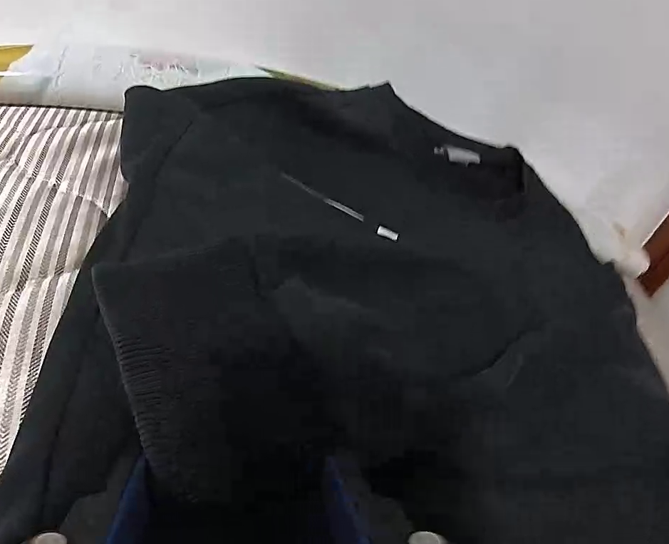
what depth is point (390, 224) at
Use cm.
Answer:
About 27.3 cm
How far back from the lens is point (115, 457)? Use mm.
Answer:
About 103 mm
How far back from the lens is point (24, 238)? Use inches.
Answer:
About 6.7 in
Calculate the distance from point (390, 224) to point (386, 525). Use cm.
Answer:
About 21.0 cm
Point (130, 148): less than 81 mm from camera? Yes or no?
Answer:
No
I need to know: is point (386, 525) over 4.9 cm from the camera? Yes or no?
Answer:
Yes
